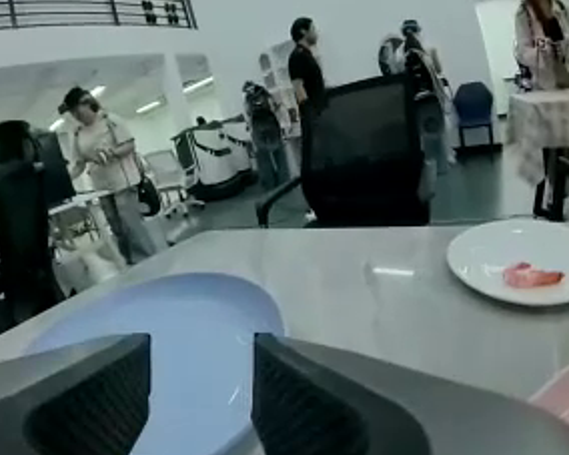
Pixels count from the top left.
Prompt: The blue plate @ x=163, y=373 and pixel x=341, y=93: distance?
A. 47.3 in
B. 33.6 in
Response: A

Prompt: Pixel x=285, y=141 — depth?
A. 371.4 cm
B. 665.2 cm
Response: A

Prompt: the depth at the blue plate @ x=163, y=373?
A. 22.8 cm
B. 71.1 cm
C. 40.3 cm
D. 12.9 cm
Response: A

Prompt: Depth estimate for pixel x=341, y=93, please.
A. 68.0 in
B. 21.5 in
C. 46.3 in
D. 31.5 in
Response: C

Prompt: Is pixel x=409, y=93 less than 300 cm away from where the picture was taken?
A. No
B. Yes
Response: B

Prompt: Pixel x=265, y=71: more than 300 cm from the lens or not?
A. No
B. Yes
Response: B

